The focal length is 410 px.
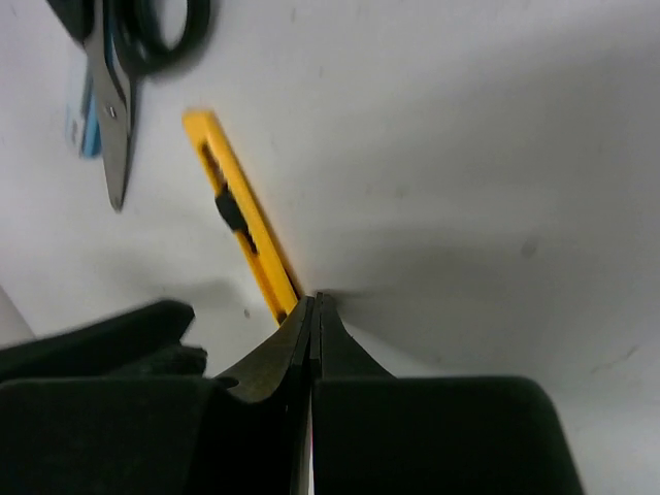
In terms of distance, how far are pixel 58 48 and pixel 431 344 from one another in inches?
7.76

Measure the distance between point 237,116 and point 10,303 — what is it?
0.612 metres

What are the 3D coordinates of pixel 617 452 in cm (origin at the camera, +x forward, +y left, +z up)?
(11.1, -7.9, -5.6)

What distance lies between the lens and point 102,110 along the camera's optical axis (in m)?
0.167

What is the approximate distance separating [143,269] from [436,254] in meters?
0.183

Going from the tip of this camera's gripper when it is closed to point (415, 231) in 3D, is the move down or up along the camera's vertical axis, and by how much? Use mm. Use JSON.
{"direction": "up", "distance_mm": 25}

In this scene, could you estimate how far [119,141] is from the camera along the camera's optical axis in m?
0.176

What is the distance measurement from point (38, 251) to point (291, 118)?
0.328 metres

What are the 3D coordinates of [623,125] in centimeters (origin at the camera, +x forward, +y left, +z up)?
(7.7, -5.5, 2.4)

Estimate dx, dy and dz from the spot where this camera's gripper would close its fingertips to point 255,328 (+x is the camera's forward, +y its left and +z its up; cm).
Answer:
(4.3, 3.1, -1.8)

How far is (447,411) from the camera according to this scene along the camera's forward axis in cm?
3.2

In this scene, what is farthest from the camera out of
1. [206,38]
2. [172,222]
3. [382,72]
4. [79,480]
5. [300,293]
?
[172,222]

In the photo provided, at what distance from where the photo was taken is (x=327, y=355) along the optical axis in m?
0.089

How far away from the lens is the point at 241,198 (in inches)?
5.65

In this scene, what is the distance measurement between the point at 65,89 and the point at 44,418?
0.206m

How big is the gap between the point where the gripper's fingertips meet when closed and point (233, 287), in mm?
54

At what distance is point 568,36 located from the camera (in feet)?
0.246

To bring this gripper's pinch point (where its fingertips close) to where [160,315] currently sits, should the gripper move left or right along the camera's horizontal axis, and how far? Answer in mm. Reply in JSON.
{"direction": "left", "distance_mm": 61}

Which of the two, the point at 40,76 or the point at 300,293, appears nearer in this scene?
the point at 300,293

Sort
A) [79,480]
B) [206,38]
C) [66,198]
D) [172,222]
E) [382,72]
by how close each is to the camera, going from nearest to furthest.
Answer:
[79,480], [382,72], [206,38], [172,222], [66,198]

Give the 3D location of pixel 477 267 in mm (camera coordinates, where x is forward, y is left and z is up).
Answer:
(109, -39, -5)

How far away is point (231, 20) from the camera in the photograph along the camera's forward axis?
116mm

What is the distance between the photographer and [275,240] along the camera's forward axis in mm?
152

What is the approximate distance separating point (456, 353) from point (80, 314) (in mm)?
354

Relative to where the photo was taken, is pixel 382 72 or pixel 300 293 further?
pixel 300 293

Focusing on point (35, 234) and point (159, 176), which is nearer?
point (159, 176)

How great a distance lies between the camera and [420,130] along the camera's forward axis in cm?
10.0
